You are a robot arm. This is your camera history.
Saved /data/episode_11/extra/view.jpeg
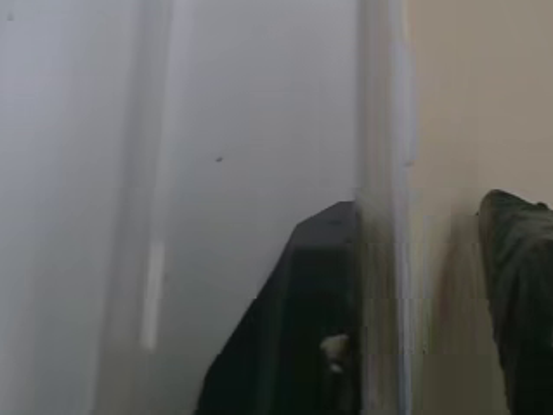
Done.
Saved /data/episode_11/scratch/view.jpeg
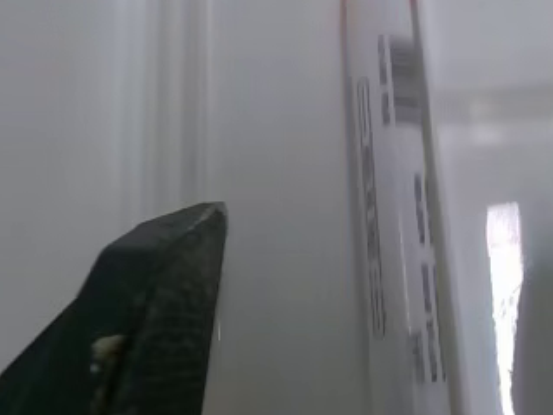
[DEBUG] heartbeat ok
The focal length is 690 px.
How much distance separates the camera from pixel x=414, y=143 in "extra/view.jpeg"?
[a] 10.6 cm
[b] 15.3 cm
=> [a] 10.6 cm
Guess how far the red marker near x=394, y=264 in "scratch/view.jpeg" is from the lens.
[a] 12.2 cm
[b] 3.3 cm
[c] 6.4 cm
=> [a] 12.2 cm
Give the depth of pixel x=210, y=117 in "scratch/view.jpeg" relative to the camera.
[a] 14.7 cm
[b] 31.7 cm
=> [a] 14.7 cm
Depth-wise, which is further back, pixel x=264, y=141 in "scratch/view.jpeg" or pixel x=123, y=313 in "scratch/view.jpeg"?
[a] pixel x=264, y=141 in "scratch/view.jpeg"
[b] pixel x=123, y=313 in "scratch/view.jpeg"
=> [a] pixel x=264, y=141 in "scratch/view.jpeg"
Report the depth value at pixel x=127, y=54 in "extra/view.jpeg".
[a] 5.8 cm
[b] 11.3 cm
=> [b] 11.3 cm
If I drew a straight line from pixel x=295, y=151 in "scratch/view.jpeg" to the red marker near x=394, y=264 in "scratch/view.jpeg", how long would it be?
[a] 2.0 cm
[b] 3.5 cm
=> [b] 3.5 cm
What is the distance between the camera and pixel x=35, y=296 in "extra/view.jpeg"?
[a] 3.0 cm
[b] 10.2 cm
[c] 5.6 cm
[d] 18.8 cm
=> [b] 10.2 cm
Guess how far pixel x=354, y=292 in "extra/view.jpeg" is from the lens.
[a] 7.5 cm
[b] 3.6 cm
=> [a] 7.5 cm
